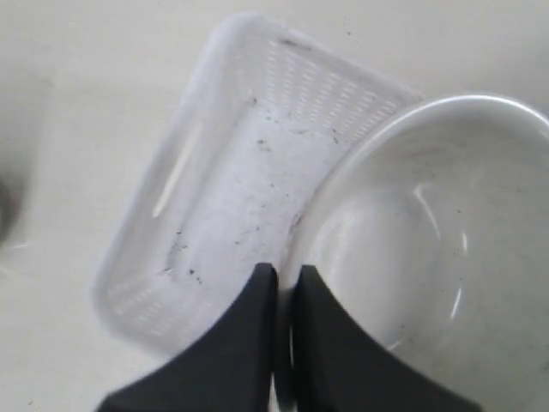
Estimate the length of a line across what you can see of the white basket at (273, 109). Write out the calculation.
True size ≈ 21.7 cm
Edge pixels: (168, 354), (324, 49)
Size in pixels = √((324 - 168)² + (354 - 49)²) = 343 px
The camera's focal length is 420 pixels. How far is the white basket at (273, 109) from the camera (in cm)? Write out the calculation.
Distance = focal length × true size / size in pixels = 420 × 21.7 / 343 = 26.6 cm
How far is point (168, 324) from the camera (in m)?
0.265
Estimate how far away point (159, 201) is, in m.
0.267
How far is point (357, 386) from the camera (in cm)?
6.2
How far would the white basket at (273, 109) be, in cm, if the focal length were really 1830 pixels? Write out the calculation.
Distance = focal length × true size / size in pixels = 1830 × 21.7 / 343 = 115.8 cm
